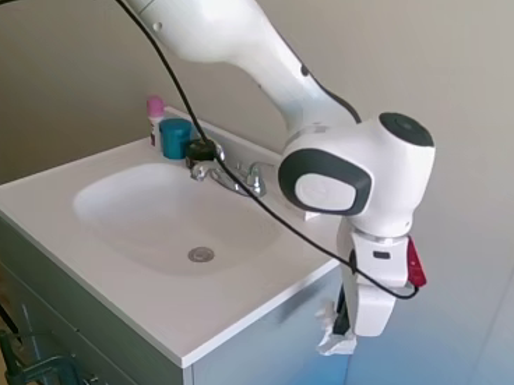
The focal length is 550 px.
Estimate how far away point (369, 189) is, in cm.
61.4
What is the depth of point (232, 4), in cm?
52.3
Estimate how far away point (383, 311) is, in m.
0.663
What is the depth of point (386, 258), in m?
0.655
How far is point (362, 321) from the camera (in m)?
0.672
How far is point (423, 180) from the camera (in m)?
0.620
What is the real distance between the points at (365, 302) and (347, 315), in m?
0.129
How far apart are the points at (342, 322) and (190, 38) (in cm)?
45.0
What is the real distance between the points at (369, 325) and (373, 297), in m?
0.041
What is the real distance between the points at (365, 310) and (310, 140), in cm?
21.4
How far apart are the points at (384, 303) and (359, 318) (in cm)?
3.6
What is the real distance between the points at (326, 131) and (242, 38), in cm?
13.9
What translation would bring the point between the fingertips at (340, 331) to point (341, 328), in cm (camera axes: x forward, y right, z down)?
-1.8, -0.1, -0.7
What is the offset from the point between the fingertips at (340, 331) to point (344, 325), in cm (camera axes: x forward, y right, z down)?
-2.4, 0.3, -1.2
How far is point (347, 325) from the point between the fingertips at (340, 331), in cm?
2.8
